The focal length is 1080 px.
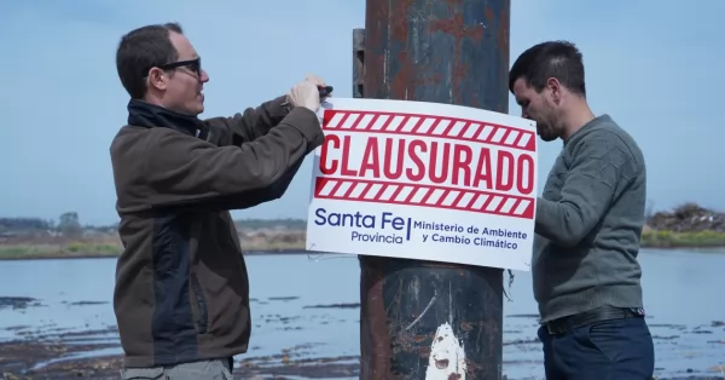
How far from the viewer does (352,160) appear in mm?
3475

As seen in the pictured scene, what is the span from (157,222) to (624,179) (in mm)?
1752

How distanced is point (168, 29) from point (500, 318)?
163cm

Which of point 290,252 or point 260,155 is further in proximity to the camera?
point 290,252

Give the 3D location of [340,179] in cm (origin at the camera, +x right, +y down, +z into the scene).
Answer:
(-7, -3, 348)

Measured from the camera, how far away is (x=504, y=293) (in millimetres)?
3613

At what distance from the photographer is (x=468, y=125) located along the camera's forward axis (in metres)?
3.39

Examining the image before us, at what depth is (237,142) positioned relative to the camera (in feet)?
14.4

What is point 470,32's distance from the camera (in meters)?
3.38

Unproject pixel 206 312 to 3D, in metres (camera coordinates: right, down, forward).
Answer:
(-0.54, 0.43, 3.77)

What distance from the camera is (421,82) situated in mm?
3391

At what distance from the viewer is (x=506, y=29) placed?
11.5ft

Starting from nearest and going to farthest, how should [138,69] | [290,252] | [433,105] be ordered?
[433,105] → [138,69] → [290,252]

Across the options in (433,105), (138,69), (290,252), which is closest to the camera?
(433,105)

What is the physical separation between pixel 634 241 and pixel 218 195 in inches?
64.9

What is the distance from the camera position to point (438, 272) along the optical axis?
3.38m

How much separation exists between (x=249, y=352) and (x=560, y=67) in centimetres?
1313

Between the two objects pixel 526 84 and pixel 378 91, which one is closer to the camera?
pixel 378 91

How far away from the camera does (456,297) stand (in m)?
3.38

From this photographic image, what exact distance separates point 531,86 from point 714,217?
5230 cm

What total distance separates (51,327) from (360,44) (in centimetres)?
1925

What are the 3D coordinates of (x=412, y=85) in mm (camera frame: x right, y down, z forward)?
(158, -329, 3408)
